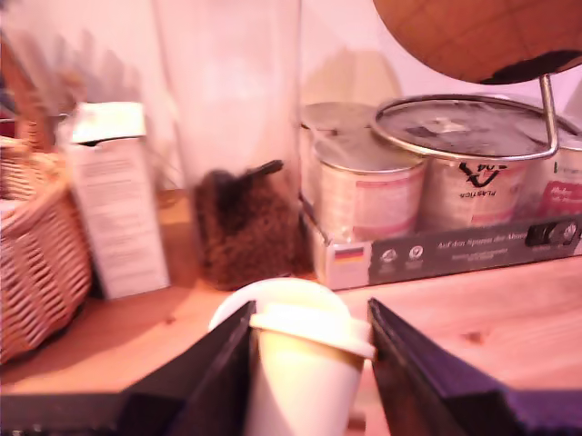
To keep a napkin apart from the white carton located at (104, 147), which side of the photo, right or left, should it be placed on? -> right
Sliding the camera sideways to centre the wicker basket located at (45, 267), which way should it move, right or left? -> left
